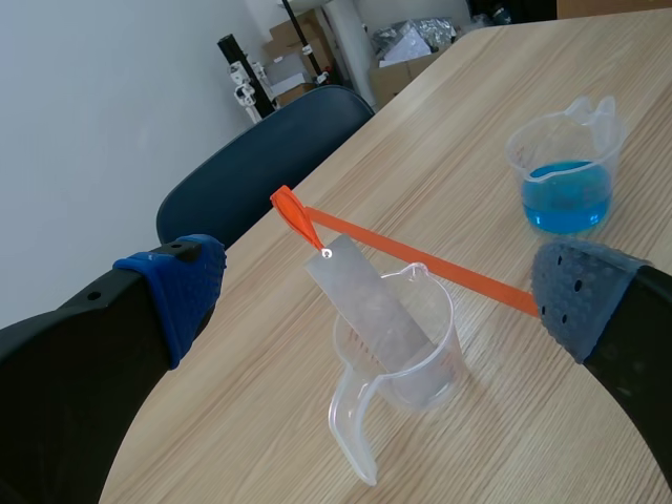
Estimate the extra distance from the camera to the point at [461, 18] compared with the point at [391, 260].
1792mm farther.

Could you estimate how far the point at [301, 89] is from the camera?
Approximately 2203mm.

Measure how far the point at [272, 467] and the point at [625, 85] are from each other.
Around 595mm.

